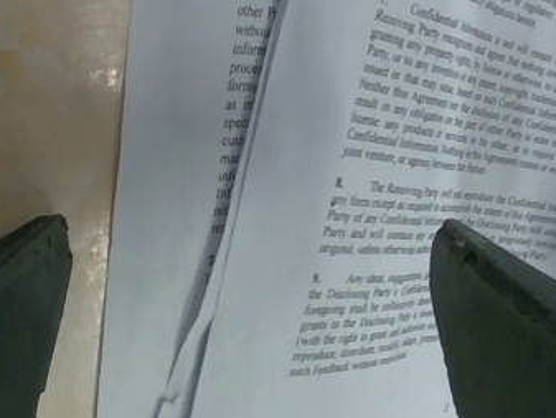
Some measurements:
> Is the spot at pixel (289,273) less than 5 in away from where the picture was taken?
No
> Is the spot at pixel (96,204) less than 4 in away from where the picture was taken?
No
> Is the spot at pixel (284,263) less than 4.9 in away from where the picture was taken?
No
